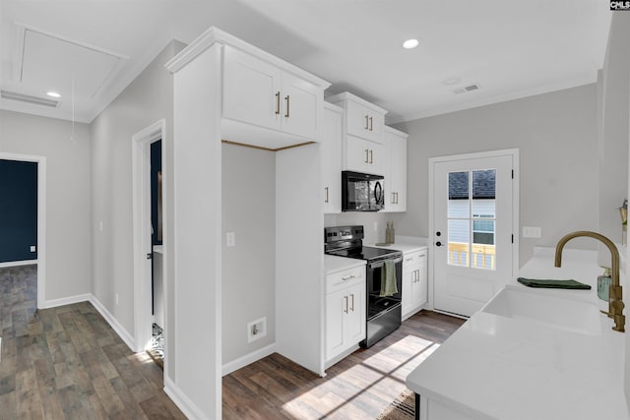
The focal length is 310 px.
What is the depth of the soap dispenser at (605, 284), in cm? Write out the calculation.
Endpoints: (606, 268), (602, 300)
Real size ≈ 14.8 cm
Size in pixels = √((606 - 602)² + (300 - 268)²) = 32 px
Depth = focal length × real size / size in pixels = 310 × 14.8 / 32 = 143.4 cm
